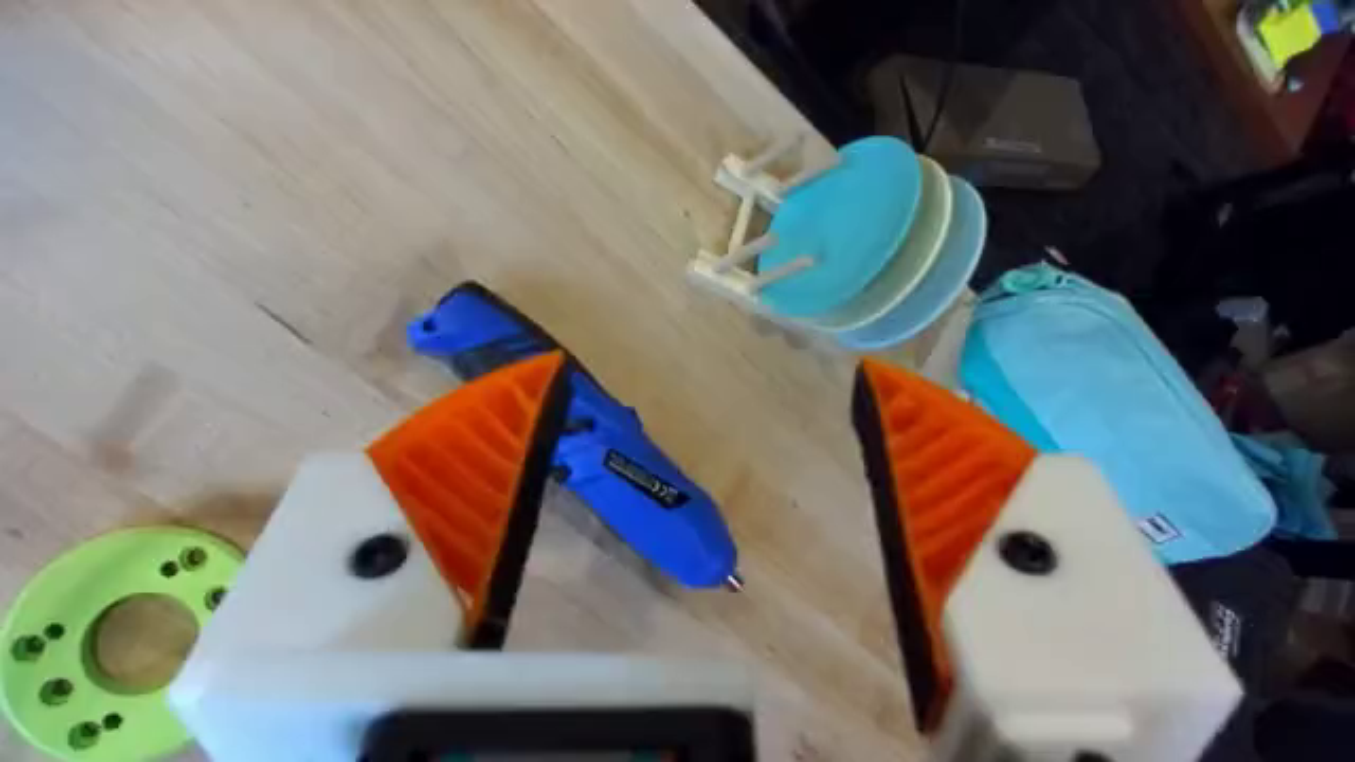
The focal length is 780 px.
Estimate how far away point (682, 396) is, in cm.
45.0
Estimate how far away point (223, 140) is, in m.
0.359
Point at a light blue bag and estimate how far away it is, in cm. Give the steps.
Pixel: (1070, 371)
Opposite edges: (986, 295), (1265, 532)
Size in the image = √((1265 - 986)² + (532 - 295)²) = 366 px
Real size ≈ 22.4 cm
Depth = focal length · real size / size in the image = 780 · 22.4 / 366 = 47.7 cm
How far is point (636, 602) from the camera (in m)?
0.417
